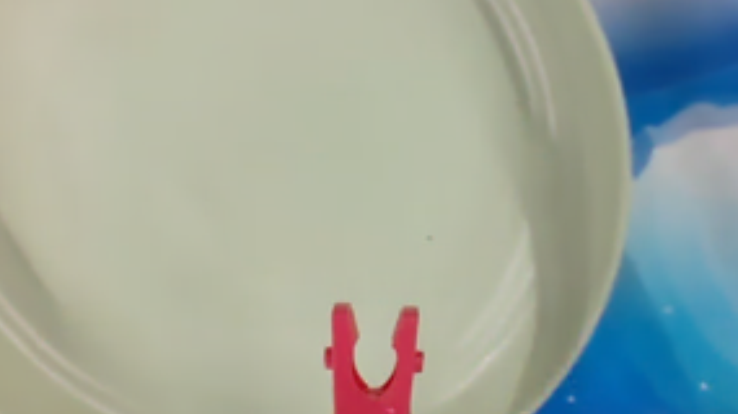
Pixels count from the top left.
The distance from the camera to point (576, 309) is 296 mm.
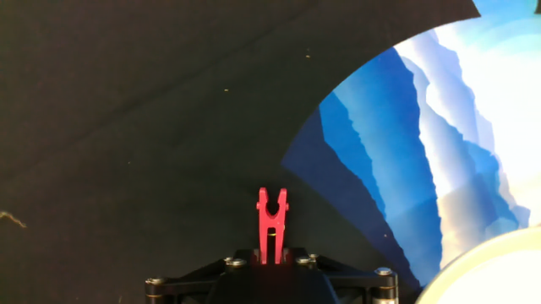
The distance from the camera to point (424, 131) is 272 mm.
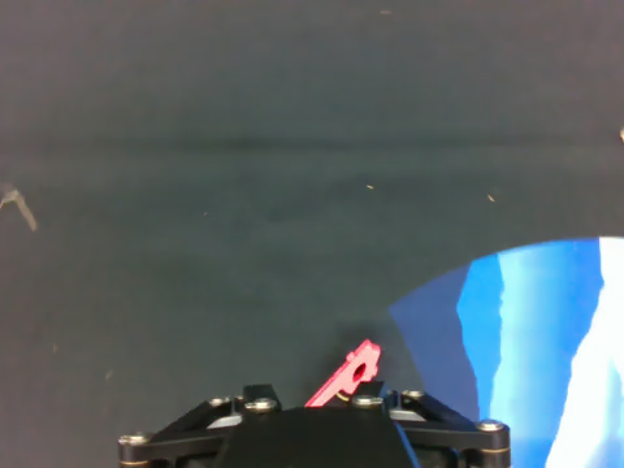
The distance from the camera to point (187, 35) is 307 mm.
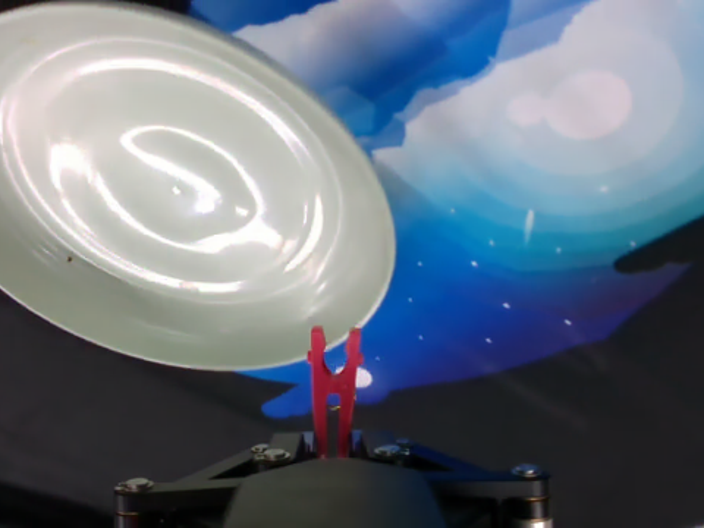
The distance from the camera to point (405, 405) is 412 mm.
